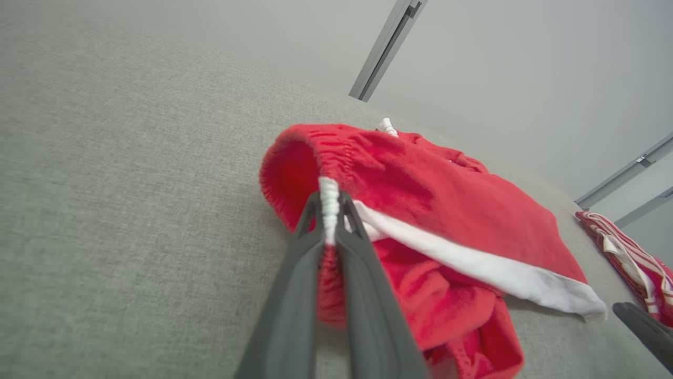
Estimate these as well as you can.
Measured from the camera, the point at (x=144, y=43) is 24.4 cm away.
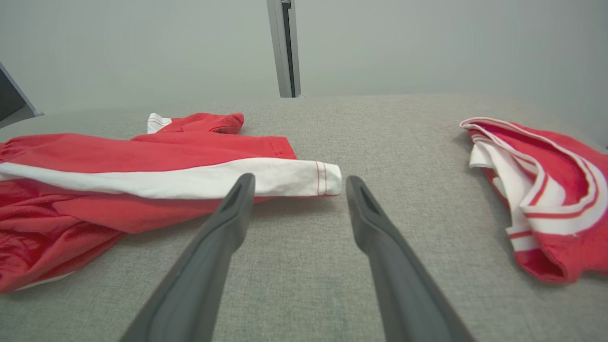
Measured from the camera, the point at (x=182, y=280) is 6.1 cm away.
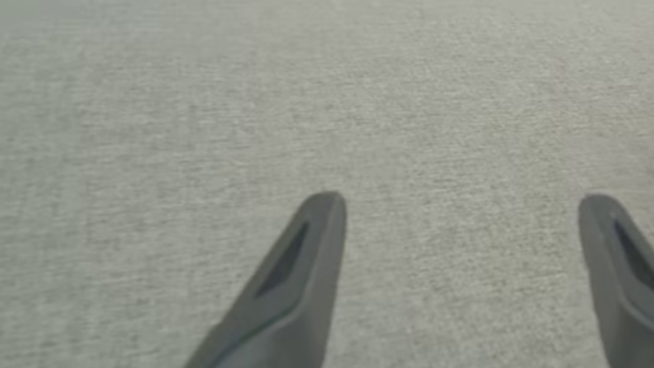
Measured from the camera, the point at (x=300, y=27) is 28.1 cm away.
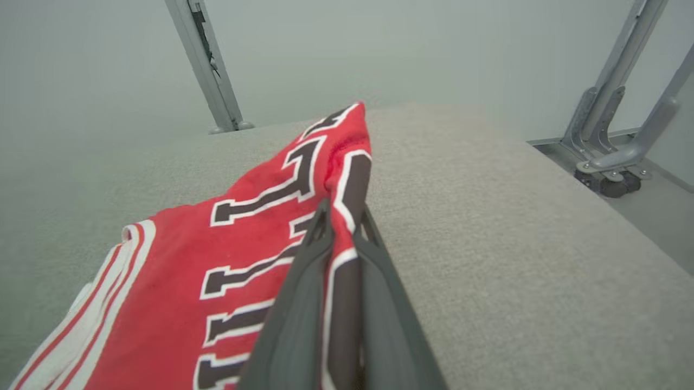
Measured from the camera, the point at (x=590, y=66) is 69.3 cm away.
